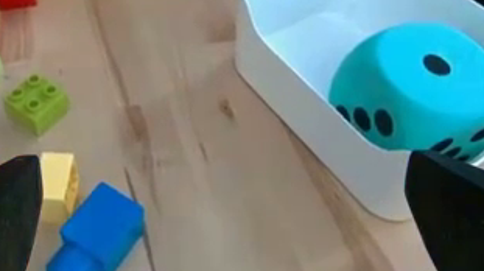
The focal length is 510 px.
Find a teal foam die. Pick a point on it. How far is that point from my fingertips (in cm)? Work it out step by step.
Where the fingertips would meet: pixel (239, 181), depth ≈ 10.9 cm
Teal foam die: pixel (422, 94), depth ≈ 28.6 cm
Forward = object depth - fingertip depth = 28.6 - 10.9 = 17.7 cm
Right of the fingertips ≈ 12.1 cm
Down from the fingertips ≈ -1.9 cm
Straight-line distance = sqrt(forward^2 + right^2 + down^2) = sqrt(17.7^2 + 12.1^2 + (-1.9)^2) = 21.5 cm
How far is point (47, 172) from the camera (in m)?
0.30
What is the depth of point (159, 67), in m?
0.40
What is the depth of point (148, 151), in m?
0.35
